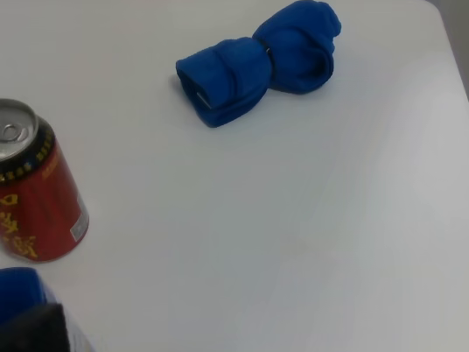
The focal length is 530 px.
Looking at the image, the rolled blue cloth located at (262, 62) is positioned relative to the red can located at (36, 199) in this vertical direction: up.
The correct sideways move for the gripper to avoid the red can located at (36, 199) is to the right.
If the robot picked up the red can located at (36, 199), it would carry it to the rolled blue cloth located at (262, 62) by moving it to the right in the frame.
